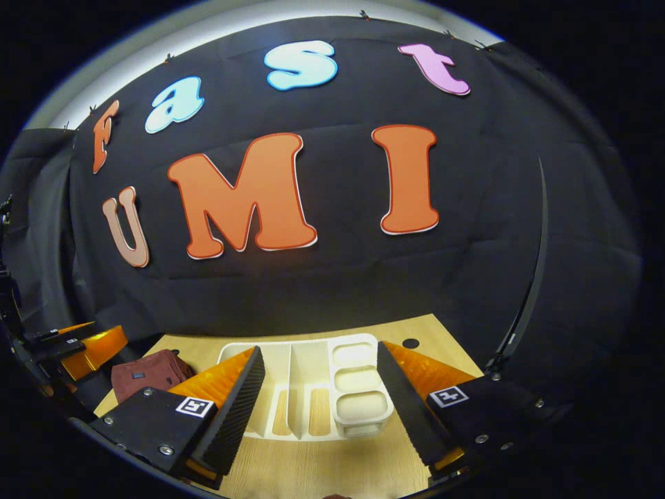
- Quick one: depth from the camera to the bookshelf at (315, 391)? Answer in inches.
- It's 18 inches away.
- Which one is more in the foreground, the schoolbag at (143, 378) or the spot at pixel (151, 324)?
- The schoolbag at (143, 378) is closer.
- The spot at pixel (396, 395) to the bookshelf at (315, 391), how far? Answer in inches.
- Close to 18 inches.
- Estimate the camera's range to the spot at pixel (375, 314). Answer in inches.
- 26 inches.
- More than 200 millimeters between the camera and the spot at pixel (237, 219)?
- yes
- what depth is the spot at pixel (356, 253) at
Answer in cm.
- 56 centimeters from the camera.
